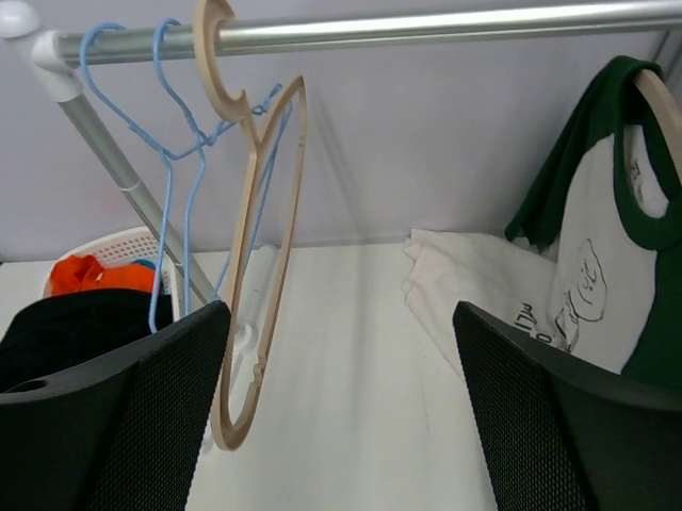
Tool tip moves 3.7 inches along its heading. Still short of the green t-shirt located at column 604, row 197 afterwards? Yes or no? yes
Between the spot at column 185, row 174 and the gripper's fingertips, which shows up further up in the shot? the spot at column 185, row 174
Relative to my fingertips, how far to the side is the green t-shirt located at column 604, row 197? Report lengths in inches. 10.4 right
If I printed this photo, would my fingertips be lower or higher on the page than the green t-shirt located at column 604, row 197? lower
